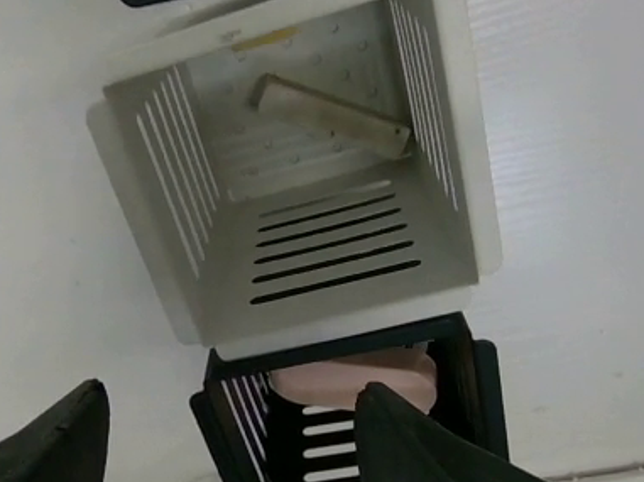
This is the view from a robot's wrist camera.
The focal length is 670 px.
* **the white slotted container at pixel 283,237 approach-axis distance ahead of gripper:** 8.4 cm.
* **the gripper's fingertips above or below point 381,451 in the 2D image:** Above.
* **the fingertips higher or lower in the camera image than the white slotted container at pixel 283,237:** Lower.
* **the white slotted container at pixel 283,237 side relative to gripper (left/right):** Right.
